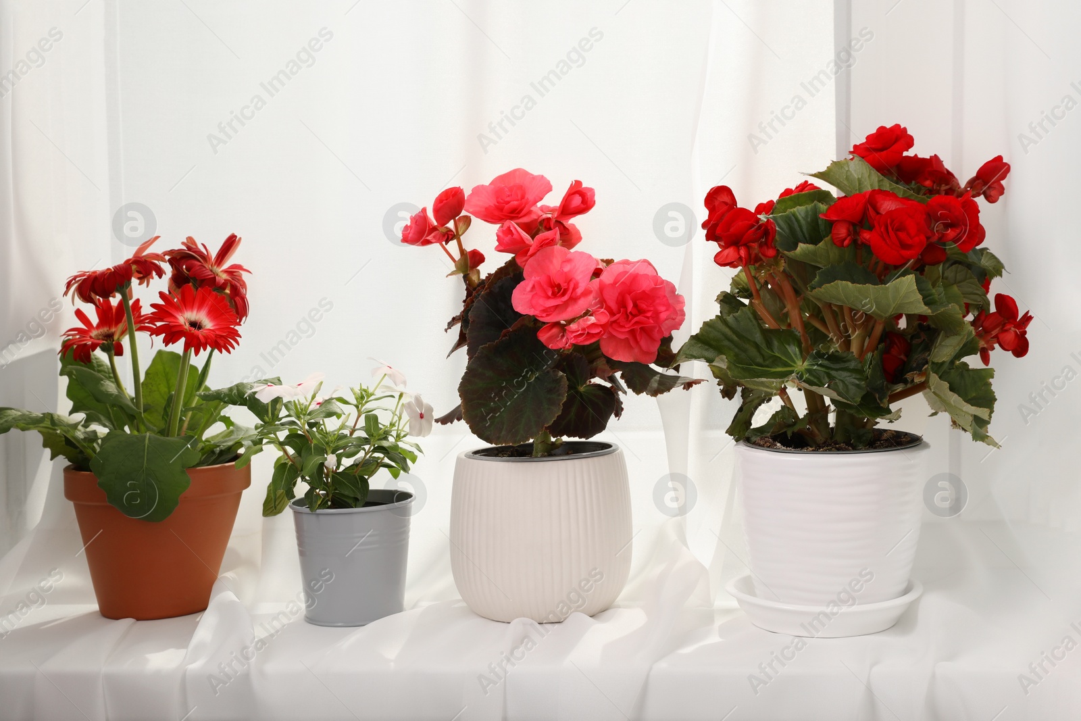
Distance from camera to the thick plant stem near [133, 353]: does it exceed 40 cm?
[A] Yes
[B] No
[A] Yes
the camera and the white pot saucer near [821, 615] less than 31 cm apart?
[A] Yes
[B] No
[B] No
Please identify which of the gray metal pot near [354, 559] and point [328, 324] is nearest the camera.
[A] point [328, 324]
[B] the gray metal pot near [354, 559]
[B] the gray metal pot near [354, 559]
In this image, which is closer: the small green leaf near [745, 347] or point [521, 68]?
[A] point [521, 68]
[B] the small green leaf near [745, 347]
[B] the small green leaf near [745, 347]
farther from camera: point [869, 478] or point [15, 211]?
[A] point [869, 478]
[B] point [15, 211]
[B] point [15, 211]
